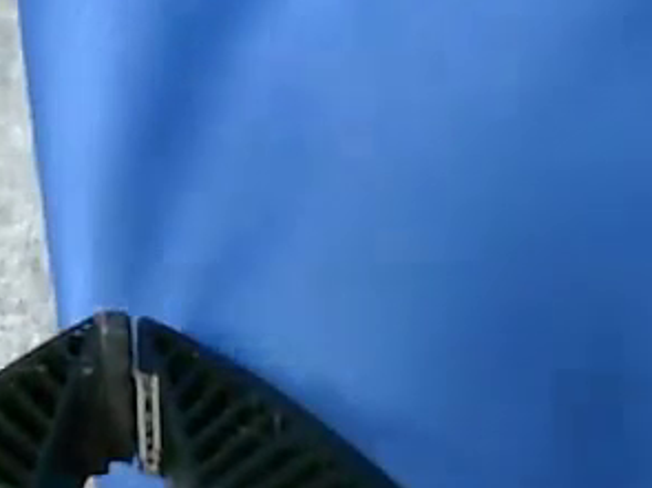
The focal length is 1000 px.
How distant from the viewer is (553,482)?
162 millimetres

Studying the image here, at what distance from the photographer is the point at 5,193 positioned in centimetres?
14.6

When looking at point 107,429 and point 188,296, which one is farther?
point 188,296

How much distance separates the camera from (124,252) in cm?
14.2

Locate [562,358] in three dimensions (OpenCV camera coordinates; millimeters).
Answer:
(34, 17, 158)

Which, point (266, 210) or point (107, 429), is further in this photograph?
point (266, 210)

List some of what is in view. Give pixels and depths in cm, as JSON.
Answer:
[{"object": "blue shirt", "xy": [487, 104], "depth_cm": 14.7}]

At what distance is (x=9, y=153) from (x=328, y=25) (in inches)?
1.99

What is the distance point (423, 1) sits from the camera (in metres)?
0.14

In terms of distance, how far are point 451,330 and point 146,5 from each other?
0.215 feet

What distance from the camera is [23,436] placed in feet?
0.34

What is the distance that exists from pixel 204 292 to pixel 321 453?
47 mm

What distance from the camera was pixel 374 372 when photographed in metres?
0.15

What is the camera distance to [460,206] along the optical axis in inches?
5.94

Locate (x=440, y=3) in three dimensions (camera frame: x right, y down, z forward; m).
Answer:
(0.016, -0.034, 0.142)

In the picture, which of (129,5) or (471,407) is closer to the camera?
(129,5)

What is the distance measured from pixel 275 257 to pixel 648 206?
5.4 cm

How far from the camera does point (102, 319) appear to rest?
0.13 m
